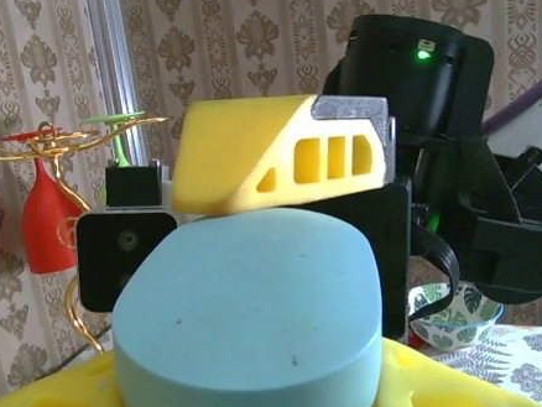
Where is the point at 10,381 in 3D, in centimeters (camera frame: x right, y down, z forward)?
(-33.9, 23.2, 61.0)

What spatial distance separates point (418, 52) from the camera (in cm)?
22.2

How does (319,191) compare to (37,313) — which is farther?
(37,313)

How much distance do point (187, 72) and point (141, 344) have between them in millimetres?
762

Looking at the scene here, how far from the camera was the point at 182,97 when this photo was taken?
79.2cm

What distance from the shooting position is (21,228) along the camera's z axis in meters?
0.57

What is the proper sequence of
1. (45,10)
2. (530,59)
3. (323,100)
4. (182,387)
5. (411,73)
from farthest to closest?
(45,10) > (530,59) > (411,73) > (323,100) > (182,387)

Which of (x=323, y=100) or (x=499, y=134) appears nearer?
(x=323, y=100)

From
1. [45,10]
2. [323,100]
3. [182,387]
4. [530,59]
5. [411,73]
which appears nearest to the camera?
[182,387]

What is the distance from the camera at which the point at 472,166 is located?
0.782 ft

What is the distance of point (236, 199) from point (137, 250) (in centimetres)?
10.7

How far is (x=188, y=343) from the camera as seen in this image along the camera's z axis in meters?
0.06

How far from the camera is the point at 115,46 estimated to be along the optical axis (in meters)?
0.78

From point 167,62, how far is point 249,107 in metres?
0.72

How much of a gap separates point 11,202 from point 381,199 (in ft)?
1.96

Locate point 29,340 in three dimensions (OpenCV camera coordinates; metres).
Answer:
(-0.331, 0.188, 0.642)

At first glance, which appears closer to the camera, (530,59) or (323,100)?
(323,100)

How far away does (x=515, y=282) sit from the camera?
0.773 ft

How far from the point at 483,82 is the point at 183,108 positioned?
0.62 meters

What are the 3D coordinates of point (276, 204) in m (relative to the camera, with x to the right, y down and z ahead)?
(0.001, 0.000, 0.106)

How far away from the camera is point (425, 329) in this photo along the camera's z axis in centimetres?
60.1

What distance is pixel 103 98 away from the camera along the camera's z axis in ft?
2.63

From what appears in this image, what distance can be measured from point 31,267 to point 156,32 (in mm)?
426
